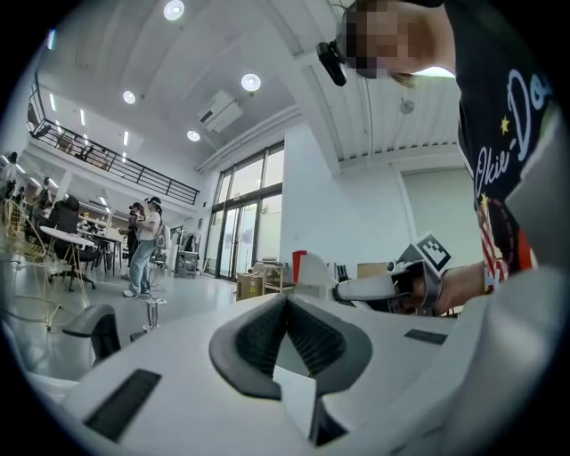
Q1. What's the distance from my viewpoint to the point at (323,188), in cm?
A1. Approximately 248.6 cm.

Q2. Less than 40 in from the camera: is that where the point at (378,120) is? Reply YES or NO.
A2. NO

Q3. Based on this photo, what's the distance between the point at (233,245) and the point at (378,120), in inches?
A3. The distance is about 167.7 in.

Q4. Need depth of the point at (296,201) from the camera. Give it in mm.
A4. About 2744 mm.

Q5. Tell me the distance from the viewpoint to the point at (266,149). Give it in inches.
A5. Approximately 168.8 in.

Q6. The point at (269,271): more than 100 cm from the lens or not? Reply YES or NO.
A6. YES

